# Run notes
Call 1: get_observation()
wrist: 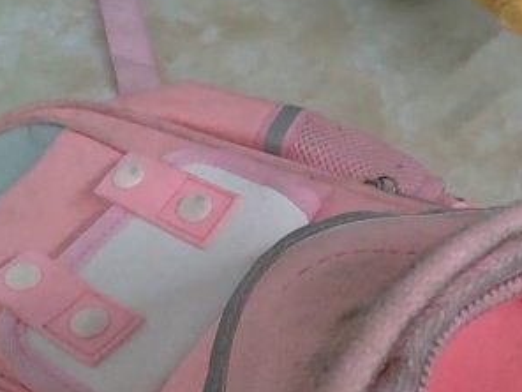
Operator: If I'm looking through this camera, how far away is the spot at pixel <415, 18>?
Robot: 0.486 m.
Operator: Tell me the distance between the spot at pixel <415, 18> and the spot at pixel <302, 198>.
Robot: 0.266 m.
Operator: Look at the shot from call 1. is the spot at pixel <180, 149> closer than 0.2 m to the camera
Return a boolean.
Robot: False
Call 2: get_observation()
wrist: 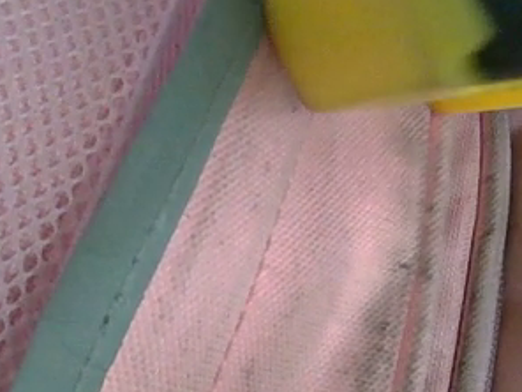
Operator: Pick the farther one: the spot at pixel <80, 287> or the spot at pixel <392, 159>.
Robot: The spot at pixel <392, 159>.
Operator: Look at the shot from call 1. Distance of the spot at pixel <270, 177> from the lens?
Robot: 0.276 m.
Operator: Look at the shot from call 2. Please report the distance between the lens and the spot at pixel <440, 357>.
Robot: 0.115 m.
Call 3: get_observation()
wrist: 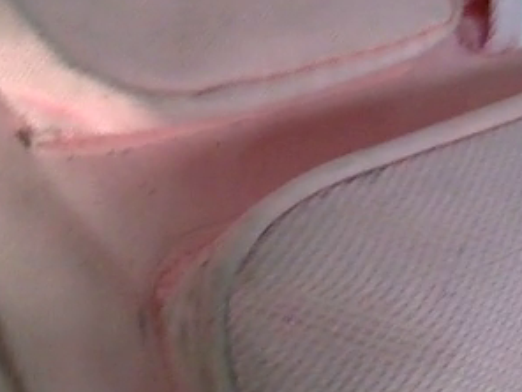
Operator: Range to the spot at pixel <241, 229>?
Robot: 0.122 m.
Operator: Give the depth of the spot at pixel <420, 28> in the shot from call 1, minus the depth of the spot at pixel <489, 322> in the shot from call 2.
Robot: 0.358 m.
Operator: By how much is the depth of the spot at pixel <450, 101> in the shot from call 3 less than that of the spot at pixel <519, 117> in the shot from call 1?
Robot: 0.256 m.
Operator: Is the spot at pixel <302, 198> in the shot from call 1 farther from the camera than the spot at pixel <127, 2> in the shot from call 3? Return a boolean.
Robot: True
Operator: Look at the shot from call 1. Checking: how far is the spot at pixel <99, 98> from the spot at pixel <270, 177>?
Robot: 0.187 m.
